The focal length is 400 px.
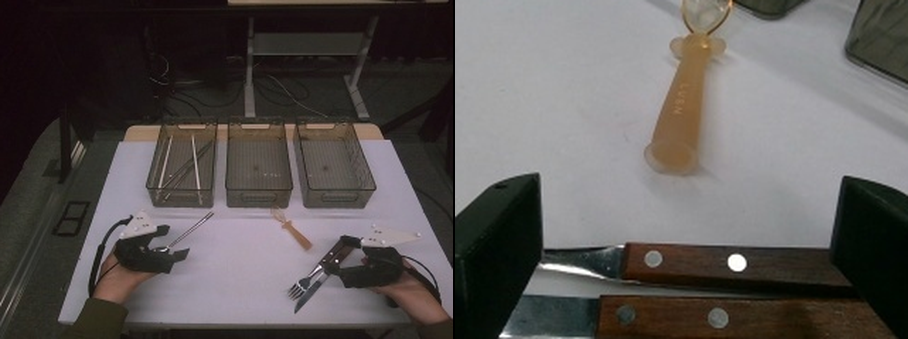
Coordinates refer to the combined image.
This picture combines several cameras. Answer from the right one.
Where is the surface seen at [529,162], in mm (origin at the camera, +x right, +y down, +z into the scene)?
(-65, -3, 164)

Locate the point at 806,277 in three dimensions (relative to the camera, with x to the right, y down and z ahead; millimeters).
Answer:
(38, 33, 126)

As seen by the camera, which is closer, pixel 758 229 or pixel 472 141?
pixel 758 229

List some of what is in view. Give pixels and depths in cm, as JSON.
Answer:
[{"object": "fork", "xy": [718, 264], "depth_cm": 12.8}]

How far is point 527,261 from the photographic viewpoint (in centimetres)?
8.2

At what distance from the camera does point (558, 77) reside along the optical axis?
19.6 cm

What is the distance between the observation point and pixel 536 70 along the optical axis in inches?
7.88

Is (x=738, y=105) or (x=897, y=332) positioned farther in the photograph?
(x=738, y=105)

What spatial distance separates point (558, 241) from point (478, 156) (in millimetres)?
59

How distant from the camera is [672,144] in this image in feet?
0.503

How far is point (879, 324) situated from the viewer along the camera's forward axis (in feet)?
0.383

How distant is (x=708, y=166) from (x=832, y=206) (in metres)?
0.048

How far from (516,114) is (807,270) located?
5.54 inches

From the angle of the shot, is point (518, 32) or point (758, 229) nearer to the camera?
point (758, 229)

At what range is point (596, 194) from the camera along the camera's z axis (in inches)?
6.05

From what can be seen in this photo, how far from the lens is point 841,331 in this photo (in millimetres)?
116

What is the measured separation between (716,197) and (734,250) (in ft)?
0.092

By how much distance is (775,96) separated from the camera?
18.7 cm
